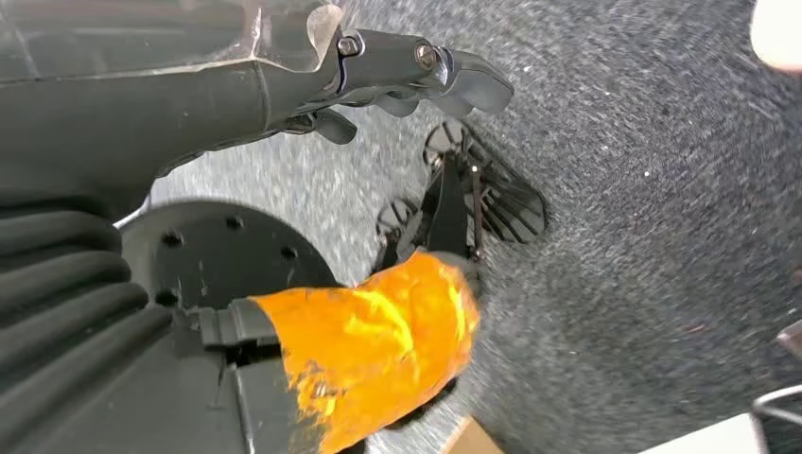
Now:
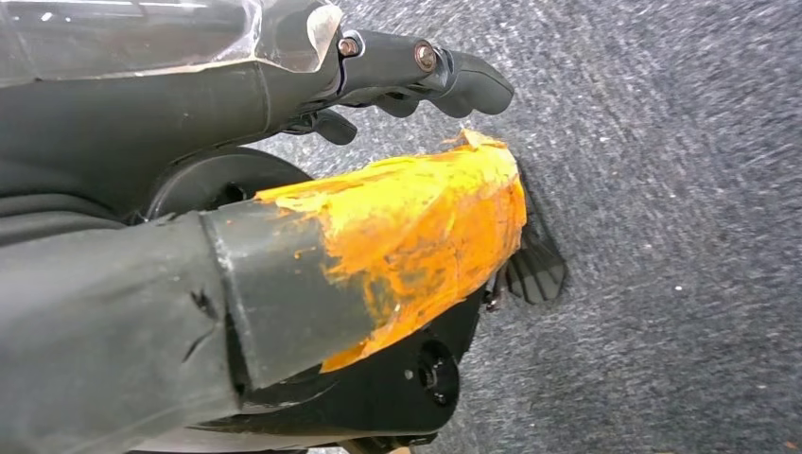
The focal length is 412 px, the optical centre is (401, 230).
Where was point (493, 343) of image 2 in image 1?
[509, 294]
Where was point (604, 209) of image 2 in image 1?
[555, 131]
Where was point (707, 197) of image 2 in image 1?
[637, 81]
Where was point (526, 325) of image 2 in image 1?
[530, 265]
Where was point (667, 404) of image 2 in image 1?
[680, 282]
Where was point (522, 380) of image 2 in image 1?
[547, 316]
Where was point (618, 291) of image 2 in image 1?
[597, 199]
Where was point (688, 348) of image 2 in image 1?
[678, 224]
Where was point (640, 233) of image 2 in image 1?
[593, 138]
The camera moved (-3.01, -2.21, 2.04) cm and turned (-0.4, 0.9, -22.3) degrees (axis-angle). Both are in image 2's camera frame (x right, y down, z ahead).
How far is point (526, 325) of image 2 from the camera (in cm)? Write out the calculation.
Match in image 1: (530, 265)
Lens distortion: small
Without the rotation = (530, 265) rotated by (0.4, -0.9, 22.3) degrees = (501, 307)
Disparity in x = 501 − 526 = -25 px
Pixels from centre = 501 − 401 = 100 px
Depth = (focal length × move right − pixels from centre × move ahead) / disparity = (412 × (-3.01) − 100 × 2.04) / (-25) = (-1240.12 − 204) / (-25) = -1444.12 / (-25) = 57.8 cm
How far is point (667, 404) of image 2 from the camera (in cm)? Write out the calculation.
Match in image 1: (680, 282)
Lens distortion: small
Without the rotation = (680, 282) rotated by (0.4, -0.9, 22.3) degrees = (631, 378)
Disparity in x = 631 − 667 = -36 px
Pixels from centre = 631 − 401 = 230 px
Depth = (focal length × move right − pixels from centre × move ahead) / disparity = (412 × (-3.01) − 230 × 2.04) / (-36) = (-1240.12 − 469.2) / (-36) = -1709.32 / (-36) = 47.5 cm
